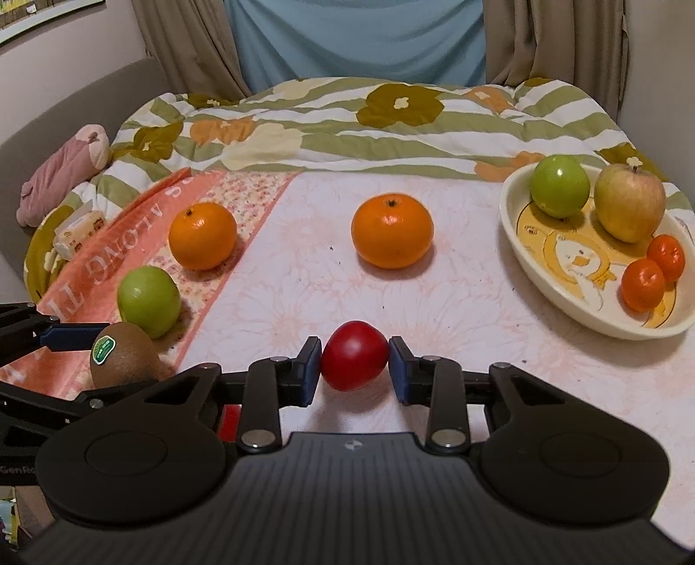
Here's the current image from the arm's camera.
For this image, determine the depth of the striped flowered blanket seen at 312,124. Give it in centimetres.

Roughly 87.2 centimetres.

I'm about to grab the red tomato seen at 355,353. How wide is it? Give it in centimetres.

3.2 centimetres wide.

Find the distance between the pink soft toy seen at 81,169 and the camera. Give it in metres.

0.692 metres.

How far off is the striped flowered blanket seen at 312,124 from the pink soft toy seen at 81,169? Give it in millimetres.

roughly 741 millimetres

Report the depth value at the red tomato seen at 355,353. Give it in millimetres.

Estimated at 131 millimetres.

